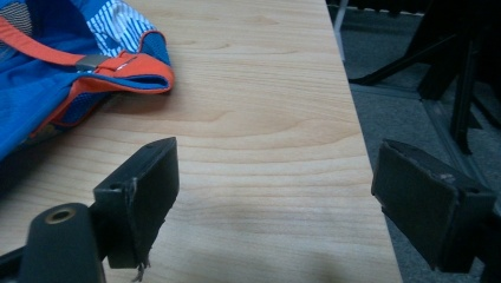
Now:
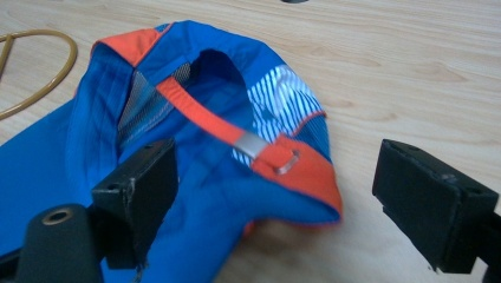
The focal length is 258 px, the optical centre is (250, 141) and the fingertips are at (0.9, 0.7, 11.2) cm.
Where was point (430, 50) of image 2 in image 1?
[254, 10]
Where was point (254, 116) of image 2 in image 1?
[99, 45]
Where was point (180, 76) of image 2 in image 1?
[15, 20]
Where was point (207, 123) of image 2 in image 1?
[48, 56]
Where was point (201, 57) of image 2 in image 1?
[42, 10]
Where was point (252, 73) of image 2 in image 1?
[90, 8]
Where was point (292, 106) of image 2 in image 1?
[131, 30]
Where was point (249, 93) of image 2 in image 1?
[90, 24]
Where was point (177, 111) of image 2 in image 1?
[18, 54]
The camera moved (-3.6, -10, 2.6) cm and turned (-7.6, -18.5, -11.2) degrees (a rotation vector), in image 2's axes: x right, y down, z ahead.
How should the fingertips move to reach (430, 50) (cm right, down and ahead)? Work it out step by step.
Same point in image 1: (254, 10)
Lens distortion: small
With the camera's turn undone = (254, 10) rotated by (7.6, 18.5, 11.2) degrees = (379, -37)
Parallax in y = -37 - 50 = -87 px
Pixels from centre = -37 - 141 = -178 px
Depth = (focal length * move down - pixels from centre * move ahead) / parallax = (258 * (-10) - (-178) * 2.6) / (-87) = (-2580 - (-462.8)) / (-87) = -2117.2 / (-87) = 24.3 cm
Right of the camera: about 17.2 cm
Down from the camera: about -8.7 cm
From the fingertips = (right, down, depth) - fingertips = (17.2, -8.7, 24.3) - (0.9, 0.7, 11.2) = (16.3, -9.4, 13.1) cm
Would the fingertips close on that exact spot? no
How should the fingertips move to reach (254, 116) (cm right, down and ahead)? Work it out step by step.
Same point in image 1: (99, 45)
Lens distortion: small
With the camera's turn undone = (99, 45) rotated by (7.6, 18.5, 11.2) degrees = (212, -1)
Parallax in y = -1 - 116 = -117 px
Pixels from centre = -1 - 141 = -142 px
Depth = (focal length * move down - pixels from centre * move ahead) / parallax = (258 * (-10) - (-142) * 2.6) / (-117) = (-2580 - (-369.2)) / (-117) = -2210.8 / (-117) = 18.9 cm
Right of the camera = (x - centre x) * depth / focal length = (254 - 250) * 18.9 / 258 = 0.3 cm
Down from the camera = (y - centre y) * depth / focal length = (116 - 141) * 18.9 / 258 = -1.8 cm
From the fingertips = (right, down, depth) - fingertips = (0.3, -1.8, 18.9) - (0.9, 0.7, 11.2) = (-0.6, -2.5, 7.7) cm
Would the fingertips close on that exact spot? no
